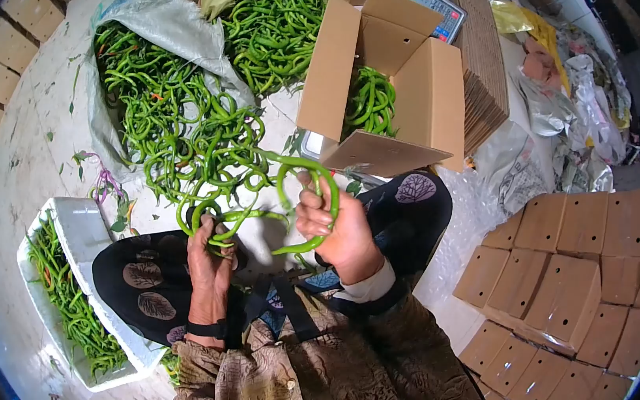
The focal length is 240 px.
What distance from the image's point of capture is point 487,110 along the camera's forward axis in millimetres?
480

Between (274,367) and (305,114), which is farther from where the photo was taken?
(305,114)

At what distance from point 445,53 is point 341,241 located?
522 millimetres

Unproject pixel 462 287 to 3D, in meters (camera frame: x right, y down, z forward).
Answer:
(0.577, 0.358, 0.818)

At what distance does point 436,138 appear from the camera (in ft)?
1.467

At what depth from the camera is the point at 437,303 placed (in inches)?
30.06

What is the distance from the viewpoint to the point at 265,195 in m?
0.720

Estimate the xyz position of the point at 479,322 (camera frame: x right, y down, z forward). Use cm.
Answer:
(76.2, 59.0, 87.0)

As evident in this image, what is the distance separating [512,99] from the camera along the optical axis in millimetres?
933

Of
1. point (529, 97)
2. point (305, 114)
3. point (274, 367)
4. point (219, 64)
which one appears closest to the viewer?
point (274, 367)

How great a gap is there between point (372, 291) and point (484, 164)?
769mm

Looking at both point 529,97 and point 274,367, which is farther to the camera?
point 529,97

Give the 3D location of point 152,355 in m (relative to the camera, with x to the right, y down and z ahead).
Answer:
(-0.498, 0.468, 0.481)

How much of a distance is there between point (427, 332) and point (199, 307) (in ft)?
1.160

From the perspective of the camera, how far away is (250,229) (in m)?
0.709

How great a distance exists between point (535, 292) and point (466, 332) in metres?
0.504

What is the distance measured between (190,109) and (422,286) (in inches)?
39.16

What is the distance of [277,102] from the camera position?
73.0 cm

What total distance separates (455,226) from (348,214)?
683 mm

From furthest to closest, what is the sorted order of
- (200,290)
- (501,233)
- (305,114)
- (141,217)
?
(501,233) > (141,217) > (305,114) > (200,290)

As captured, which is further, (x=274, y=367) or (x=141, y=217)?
(x=141, y=217)

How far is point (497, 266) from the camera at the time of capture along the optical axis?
69.9cm

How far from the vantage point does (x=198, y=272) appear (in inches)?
12.58
